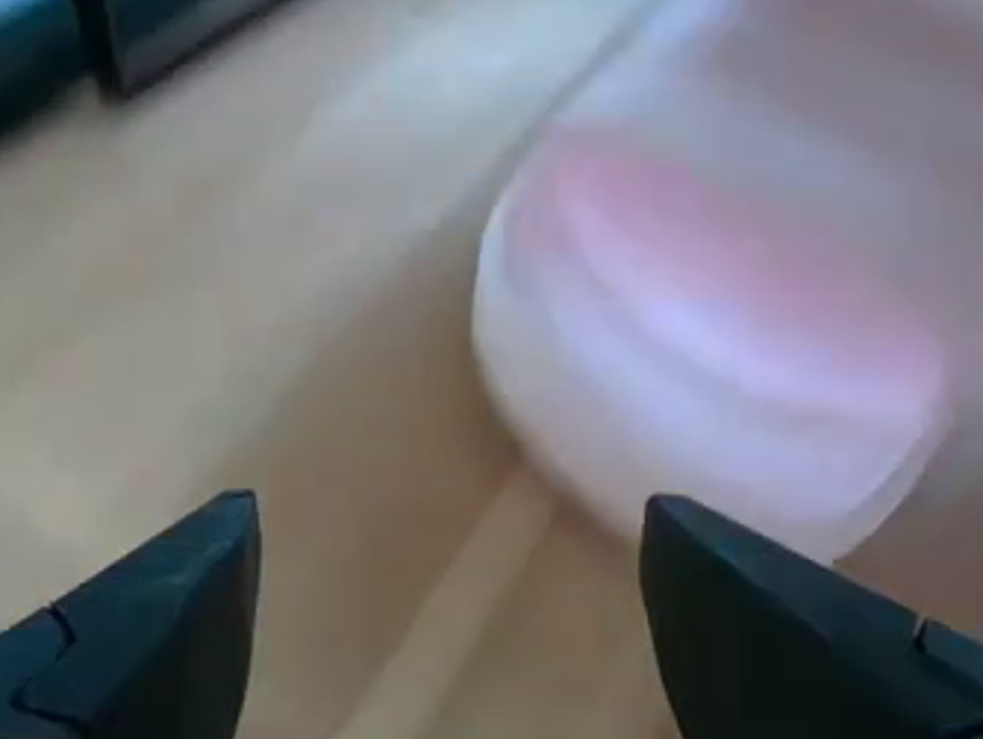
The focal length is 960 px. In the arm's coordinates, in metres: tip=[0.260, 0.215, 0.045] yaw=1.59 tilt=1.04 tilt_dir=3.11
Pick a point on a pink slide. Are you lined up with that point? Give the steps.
Pink slide: at (810, 192)
Going straight down, the gripper lands at: (407, 719)
Gap right in the image ≈ 0.073 m
Gap up in the image ≈ 0.082 m
Image right, in the arm's axes = (cos(yaw), sin(yaw)) = (cos(1.59), sin(1.59)) = (-0.019, 1.000)
Image up, in the arm's axes = (-sin(yaw), cos(yaw)) = (-1.000, -0.019)
Move = gap right * image right + gap up * image up = 0.073 * (-0.019, 1.000) + 0.082 * (-1.000, -0.019) = (-0.083, 0.071) m
New position = tip + move = (0.260, 0.215) + (-0.083, 0.071) = (0.177, 0.286) m
Length of the move = sqrt((-0.083)^2 + 0.071^2) = 0.109 m
Lined up (within 0.02 m)? 0.109 >= 0.02, so no
